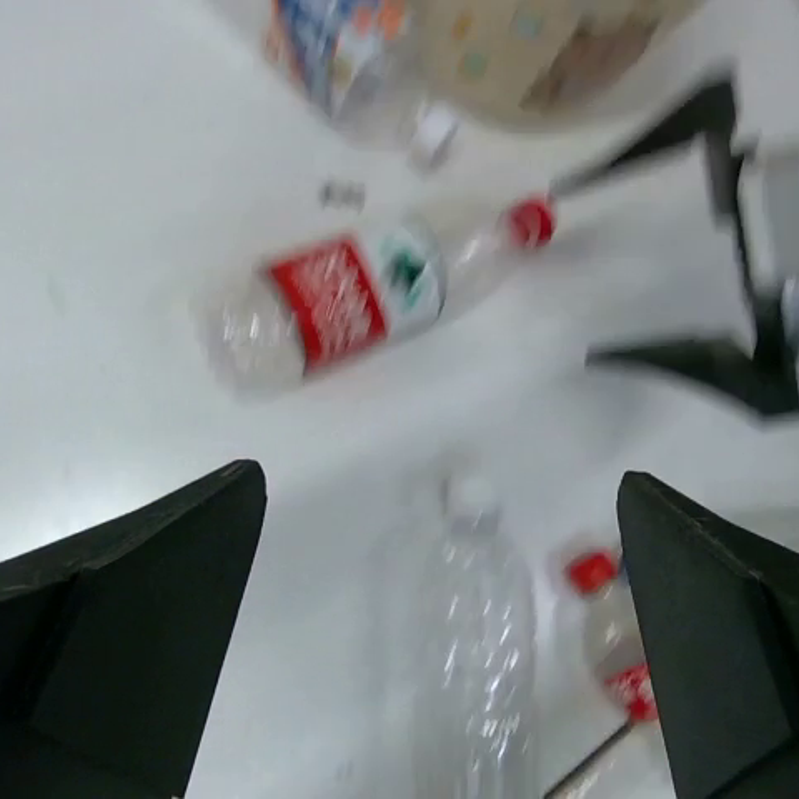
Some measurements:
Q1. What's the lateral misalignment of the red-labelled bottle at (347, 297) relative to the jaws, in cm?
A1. left: 5.7 cm

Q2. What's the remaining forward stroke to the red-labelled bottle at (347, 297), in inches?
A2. about 7.0 in

